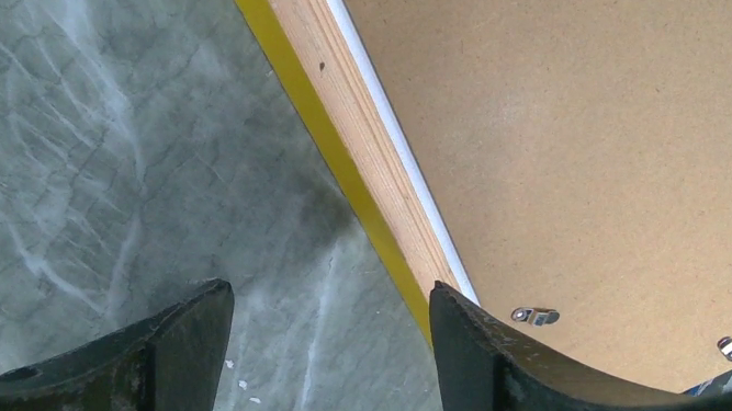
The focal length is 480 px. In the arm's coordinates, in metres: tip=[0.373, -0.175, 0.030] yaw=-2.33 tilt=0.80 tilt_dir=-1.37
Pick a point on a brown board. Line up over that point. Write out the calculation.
Brown board: pixel (599, 88)
Going straight down, the gripper lands at: (301, 270)
Offset right in the image ≈ 0.152 m
Offset up in the image ≈ 0.064 m
Image right, in the arm's axes = (cos(yaw), sin(yaw)) = (cos(-2.33), sin(-2.33)) = (-0.688, -0.725)
Image up, in the arm's axes = (-sin(yaw), cos(yaw)) = (0.725, -0.688)
Move = offset right × image right + offset up × image up = 0.152 × (-0.688, -0.725) + 0.064 × (0.725, -0.688) = (-0.058, -0.154) m
Target = tip + move = (0.373, -0.175) + (-0.058, -0.154) = (0.315, -0.329) m
Distance to move = √((-0.058)² + (-0.154)²) = 0.165 m
Lined up before moving (within 0.02 m)? 0.165 ≥ 0.02, so no
